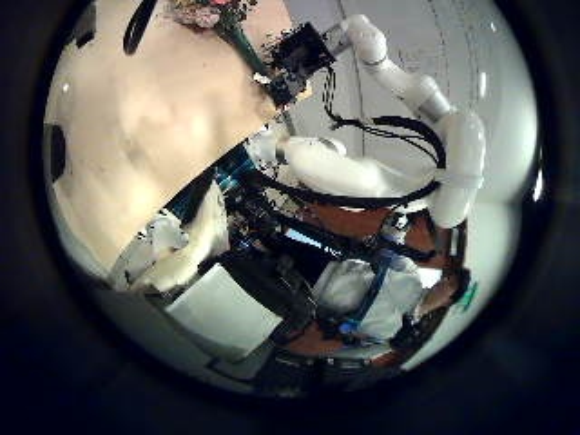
(1) How much distance lies between the spot at pixel (198, 75) and the spot at pixel (386, 127), point to point? (Unit: centimeters) Just the number.
Solution: 118.1
(2) From where this photo was taken, how far away is the spot at pixel (348, 193)? (Unit: centimeters) Just the number.
Solution: 23.0
(3) Estimate depth: the spot at pixel (408, 162). (Unit: centimeters) Just the number.
Solution: 94.7
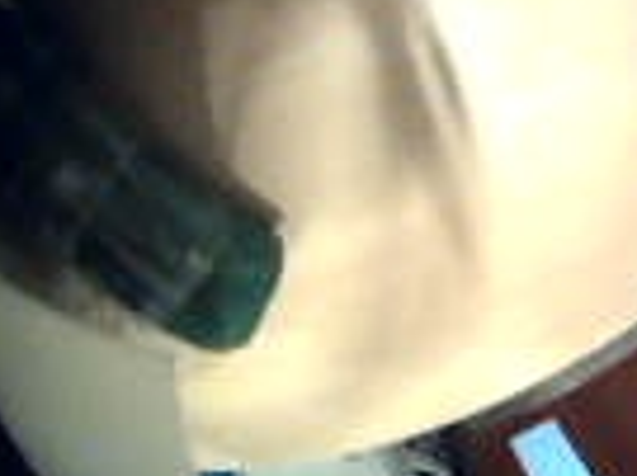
(4) How much distance lies between the spot at pixel (559, 327) and the spot at pixel (422, 35), point to point? (Unit: centimeters) Just the number.
Solution: 10.4
(5) From where this photo was taken, how far away is the spot at pixel (422, 35)? (Unit: centimeters) Just the number.
Solution: 5.6
(6) Estimate depth: the spot at pixel (554, 346). (Unit: centimeters) Just the number.
Solution: 11.1
